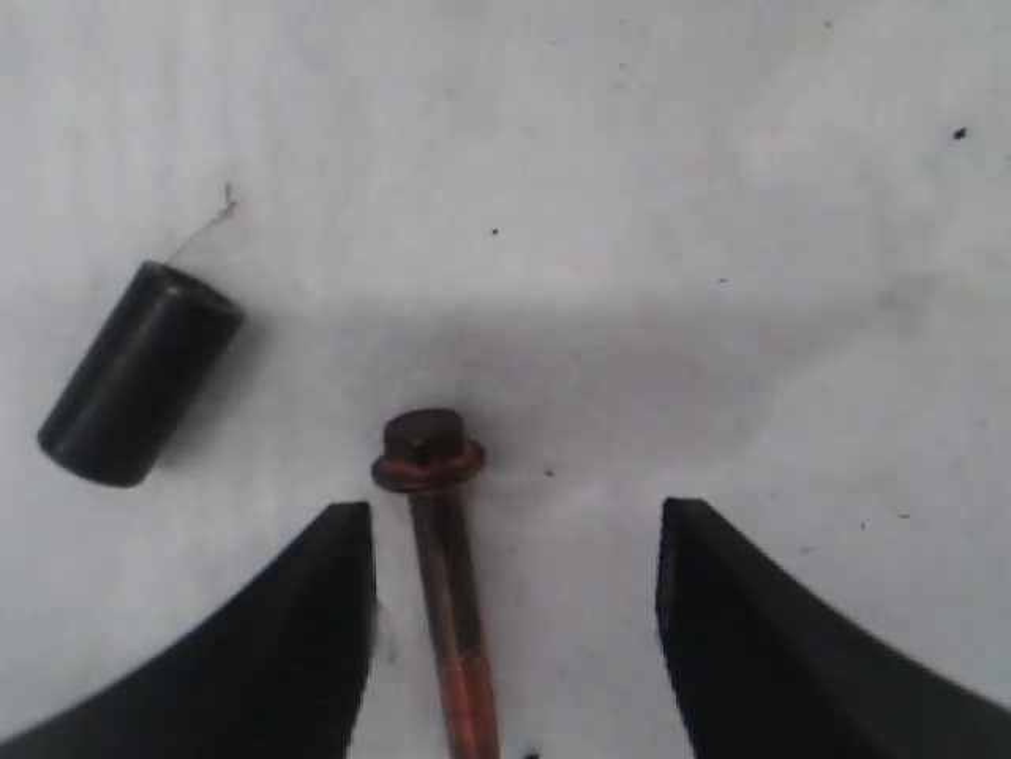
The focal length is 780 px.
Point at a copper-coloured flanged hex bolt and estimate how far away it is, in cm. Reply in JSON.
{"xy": [446, 601], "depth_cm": 14.1}
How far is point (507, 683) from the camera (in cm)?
15.7
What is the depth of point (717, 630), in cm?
9.2
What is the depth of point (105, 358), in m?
0.120
